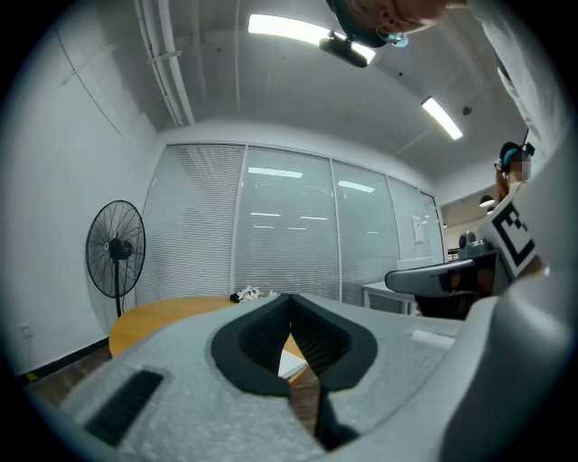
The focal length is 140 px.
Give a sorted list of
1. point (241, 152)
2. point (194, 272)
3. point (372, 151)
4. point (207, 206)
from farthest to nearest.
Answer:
1. point (372, 151)
2. point (241, 152)
3. point (207, 206)
4. point (194, 272)

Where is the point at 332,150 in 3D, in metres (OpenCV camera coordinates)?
(0.670, -1.198, 1.877)

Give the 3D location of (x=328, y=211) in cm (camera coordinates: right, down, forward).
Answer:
(46.8, -20.0, 158.9)

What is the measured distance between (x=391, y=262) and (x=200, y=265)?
2.382 metres

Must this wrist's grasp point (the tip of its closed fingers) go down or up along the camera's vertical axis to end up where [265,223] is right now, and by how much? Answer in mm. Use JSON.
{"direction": "up", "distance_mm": 104}

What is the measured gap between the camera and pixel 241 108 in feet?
5.476

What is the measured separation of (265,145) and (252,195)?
2.408 feet

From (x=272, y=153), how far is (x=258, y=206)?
2.442ft

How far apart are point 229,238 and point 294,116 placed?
213.3cm

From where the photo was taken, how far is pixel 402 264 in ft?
4.466

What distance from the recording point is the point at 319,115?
204.4 centimetres

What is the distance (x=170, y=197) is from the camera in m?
1.191

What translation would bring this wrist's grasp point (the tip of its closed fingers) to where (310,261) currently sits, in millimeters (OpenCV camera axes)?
(214, 292, 1288)

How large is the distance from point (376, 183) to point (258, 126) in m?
2.004

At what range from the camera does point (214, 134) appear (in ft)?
4.819

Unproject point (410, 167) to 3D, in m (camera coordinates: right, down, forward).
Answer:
(2.950, -1.485, 2.511)

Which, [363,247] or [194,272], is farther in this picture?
[363,247]

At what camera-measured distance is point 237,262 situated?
4.037 ft

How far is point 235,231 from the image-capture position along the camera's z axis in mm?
1272

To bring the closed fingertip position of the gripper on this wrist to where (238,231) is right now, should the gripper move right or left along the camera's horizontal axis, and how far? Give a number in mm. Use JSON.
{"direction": "left", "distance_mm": 500}

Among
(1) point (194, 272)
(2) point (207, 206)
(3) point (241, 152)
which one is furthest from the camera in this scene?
(3) point (241, 152)

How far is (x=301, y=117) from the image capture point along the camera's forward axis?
6.250 feet

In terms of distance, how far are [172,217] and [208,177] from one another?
57.7cm

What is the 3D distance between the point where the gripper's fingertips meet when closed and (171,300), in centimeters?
110.5

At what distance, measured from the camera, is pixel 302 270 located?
4.452ft

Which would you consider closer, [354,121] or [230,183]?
[230,183]

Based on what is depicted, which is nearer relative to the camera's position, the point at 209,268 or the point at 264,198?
the point at 209,268
